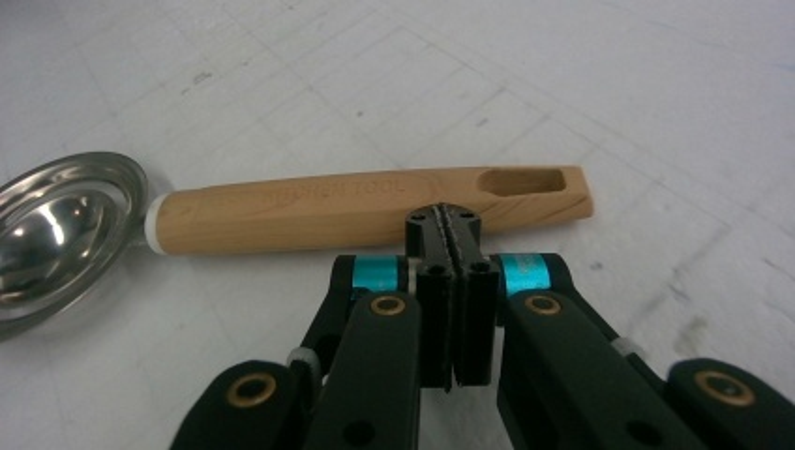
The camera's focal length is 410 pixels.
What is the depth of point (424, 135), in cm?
13.5
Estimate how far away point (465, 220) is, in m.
0.09
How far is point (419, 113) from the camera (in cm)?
14.1
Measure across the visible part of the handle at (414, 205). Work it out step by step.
True size ≈ 12.3 cm
Endpoints: (148, 225), (589, 193)
Size in pixels = √((589 - 148)² + (225 - 193)²) = 442 px
